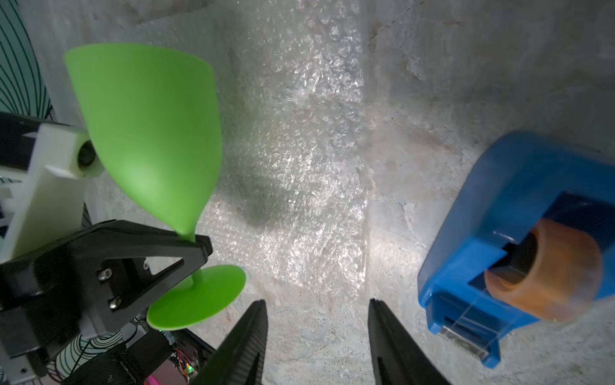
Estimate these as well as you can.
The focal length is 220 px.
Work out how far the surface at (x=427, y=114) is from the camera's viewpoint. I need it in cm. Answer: Approximately 14.1cm.
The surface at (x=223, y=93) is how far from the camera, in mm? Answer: Approximately 212mm.
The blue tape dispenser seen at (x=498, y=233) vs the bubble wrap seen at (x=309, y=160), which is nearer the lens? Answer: The blue tape dispenser.
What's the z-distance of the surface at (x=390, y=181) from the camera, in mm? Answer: Approximately 163mm.
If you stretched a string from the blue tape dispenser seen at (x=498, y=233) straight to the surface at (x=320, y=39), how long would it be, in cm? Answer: Approximately 15.7cm.
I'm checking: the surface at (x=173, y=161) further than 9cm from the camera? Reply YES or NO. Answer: YES.
